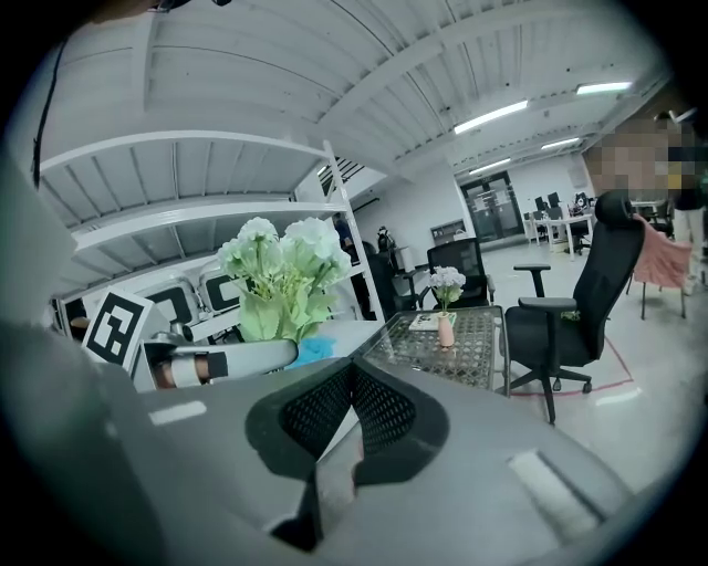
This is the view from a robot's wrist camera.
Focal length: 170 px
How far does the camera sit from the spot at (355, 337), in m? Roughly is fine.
1.01 m
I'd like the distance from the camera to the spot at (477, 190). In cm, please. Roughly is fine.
405 cm
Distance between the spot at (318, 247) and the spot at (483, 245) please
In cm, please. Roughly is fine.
553 cm
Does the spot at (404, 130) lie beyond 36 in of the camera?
yes
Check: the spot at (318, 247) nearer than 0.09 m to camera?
no
